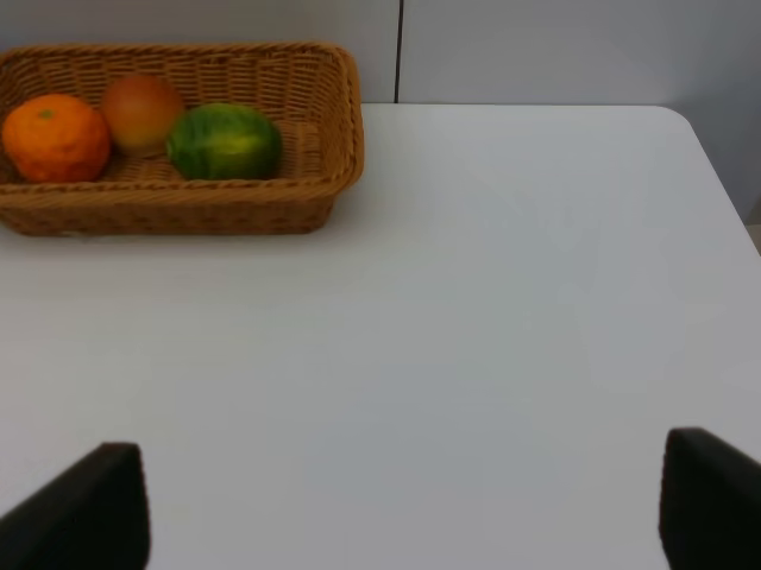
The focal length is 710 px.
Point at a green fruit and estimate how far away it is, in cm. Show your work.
Location: (220, 141)
Opposite edges: (167, 141), (281, 141)
Span in the image = 281 - 167 = 114 px
Physical span ~ 8.4 cm
Depth = focal length * physical span / span in the image = 710 * 8.4 / 114 = 52.3 cm
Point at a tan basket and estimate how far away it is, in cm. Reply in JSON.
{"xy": [302, 86], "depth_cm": 63.2}
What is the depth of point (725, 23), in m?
0.629
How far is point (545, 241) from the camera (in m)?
0.550
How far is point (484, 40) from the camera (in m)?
0.638
